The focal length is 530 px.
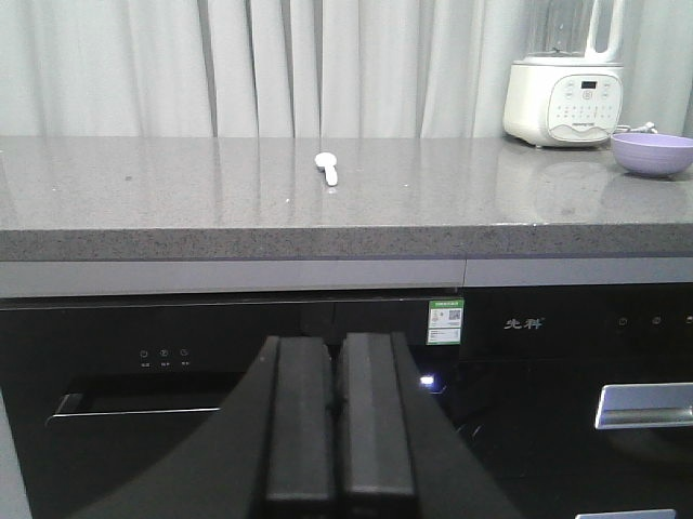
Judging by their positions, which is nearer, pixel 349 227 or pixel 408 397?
pixel 408 397

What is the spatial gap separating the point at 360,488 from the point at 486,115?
4.133ft

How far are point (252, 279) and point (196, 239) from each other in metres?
0.085

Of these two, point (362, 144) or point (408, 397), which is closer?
point (408, 397)

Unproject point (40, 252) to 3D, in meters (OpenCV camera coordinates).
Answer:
(-0.344, 0.017, 0.631)

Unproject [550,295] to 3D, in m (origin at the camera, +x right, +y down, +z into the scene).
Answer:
(0.282, 0.076, 0.705)

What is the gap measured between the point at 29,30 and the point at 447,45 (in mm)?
900

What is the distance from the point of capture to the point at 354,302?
0.676 meters

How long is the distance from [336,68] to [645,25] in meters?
0.712

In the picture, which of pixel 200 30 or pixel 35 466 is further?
pixel 200 30

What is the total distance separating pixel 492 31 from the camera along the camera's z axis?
3.876 feet

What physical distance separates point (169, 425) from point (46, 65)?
2.915 ft

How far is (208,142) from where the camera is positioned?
3.846 ft

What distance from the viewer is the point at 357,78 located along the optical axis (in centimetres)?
120.9

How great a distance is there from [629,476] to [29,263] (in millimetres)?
884

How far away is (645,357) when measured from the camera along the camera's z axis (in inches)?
29.35

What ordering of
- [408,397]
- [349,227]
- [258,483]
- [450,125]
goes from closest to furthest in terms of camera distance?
[258,483] < [408,397] < [349,227] < [450,125]

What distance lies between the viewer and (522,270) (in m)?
0.687

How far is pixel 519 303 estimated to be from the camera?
706mm

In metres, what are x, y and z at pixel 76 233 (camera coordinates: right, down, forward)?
(-0.300, -0.005, 0.625)

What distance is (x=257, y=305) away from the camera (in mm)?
664

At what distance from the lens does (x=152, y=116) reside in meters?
1.234

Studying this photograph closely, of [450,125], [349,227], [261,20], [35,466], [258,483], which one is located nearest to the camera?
[258,483]
